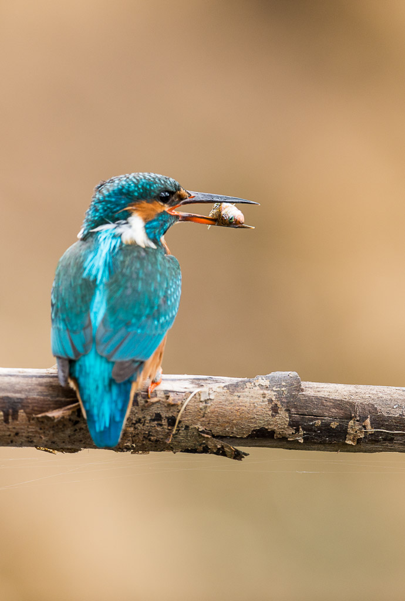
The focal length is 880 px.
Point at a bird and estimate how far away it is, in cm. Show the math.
Pixel: (121, 296)
Opposite edges: (94, 442), (149, 173)
Span in the image = √((149 - 94)² + (442 - 173)²) = 275 px
Real span ≈ 12.0 cm
Distance = focal length · real span / span in the image = 880 · 12.0 / 275 = 38.4 cm
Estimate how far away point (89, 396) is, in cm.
35.7
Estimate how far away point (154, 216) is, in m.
0.419
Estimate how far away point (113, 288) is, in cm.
38.1
